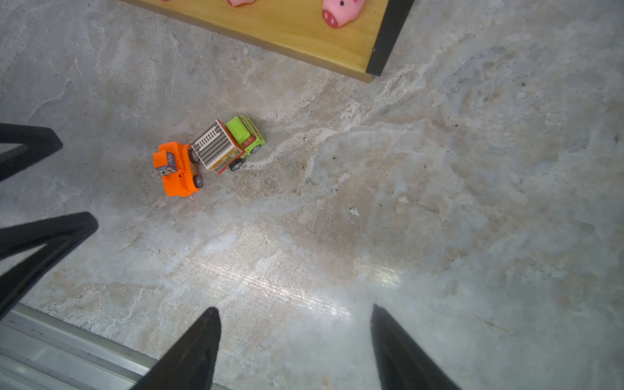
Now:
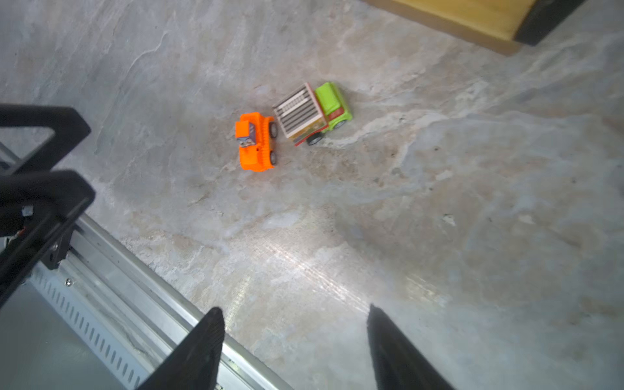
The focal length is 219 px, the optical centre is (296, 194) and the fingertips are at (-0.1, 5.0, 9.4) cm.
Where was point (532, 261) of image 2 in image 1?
[413, 230]
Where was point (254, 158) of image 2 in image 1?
[178, 183]
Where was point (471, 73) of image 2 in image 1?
[347, 97]
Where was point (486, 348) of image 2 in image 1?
[398, 306]
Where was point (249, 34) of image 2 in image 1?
[160, 77]
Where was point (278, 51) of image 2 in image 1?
[191, 90]
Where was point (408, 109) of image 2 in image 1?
[308, 129]
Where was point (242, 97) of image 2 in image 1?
[162, 135]
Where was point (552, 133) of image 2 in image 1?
[406, 134]
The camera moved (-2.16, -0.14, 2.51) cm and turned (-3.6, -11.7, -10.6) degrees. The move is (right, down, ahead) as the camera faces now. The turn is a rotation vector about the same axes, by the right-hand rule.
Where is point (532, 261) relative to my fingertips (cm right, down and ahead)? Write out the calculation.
Match in image 1: (413, 230)
Lens distortion: small
Without the rotation = (413, 230) rotated by (3.6, 11.7, 10.6) degrees = (467, 248)
Shift in x = 467 - 532 = -65 px
Pixels from centre = 467 - 296 = 171 px
Depth = (focal length * move right - pixels from centre * move ahead) / shift = (219 * (-2.16) - 171 * 2.51) / (-65) = (-473.04 - 429.21) / (-65) = -902.25 / (-65) = 13.9 cm
Right of the camera ~ 15.1 cm
Down from the camera ~ 4.0 cm
From the fingertips = (right, down, depth) - fingertips = (15.1, 4.0, 13.9) - (-0.1, 5.0, 9.4) = (15.2, -1.0, 4.5) cm
If I closed now, would that point be between the fingertips? no
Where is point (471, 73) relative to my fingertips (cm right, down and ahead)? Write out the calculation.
Match in image 1: (347, 97)
Lens distortion: small
Without the rotation = (347, 97) rotated by (3.6, 11.7, 10.6) degrees = (421, 88)
Shift in x = 421 - 471 = -50 px
Pixels from centre = 421 - 296 = 125 px
Depth = (focal length * move right - pixels from centre * move ahead) / shift = (219 * (-2.16) - 125 * 2.51) / (-50) = (-473.04 - 313.75) / (-50) = -786.79 / (-50) = 15.7 cm
Right of the camera ~ 12.7 cm
Down from the camera ~ -8.2 cm
From the fingertips = (right, down, depth) - fingertips = (12.7, -8.2, 15.7) - (-0.1, 5.0, 9.4) = (12.8, -13.2, 6.3) cm
If I closed now, would that point be between the fingertips? no
